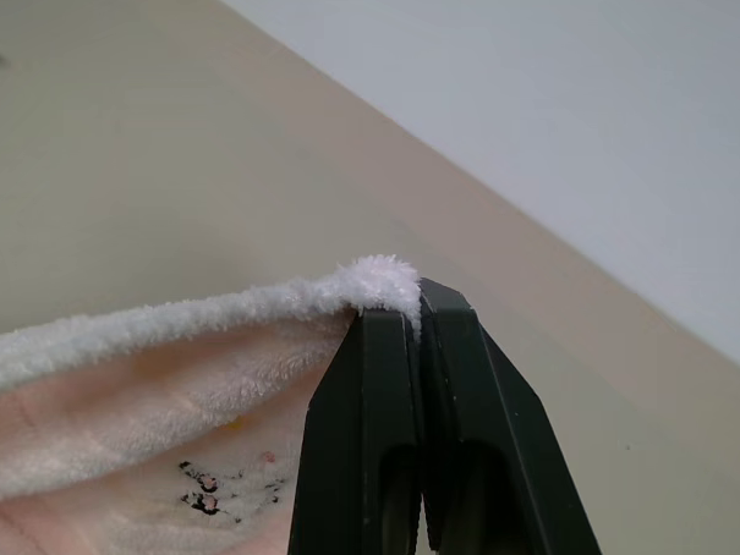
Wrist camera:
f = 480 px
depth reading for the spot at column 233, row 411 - 3.8 inches.
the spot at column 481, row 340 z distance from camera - 2.9 inches.
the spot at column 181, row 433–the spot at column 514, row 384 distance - 2.8 inches.
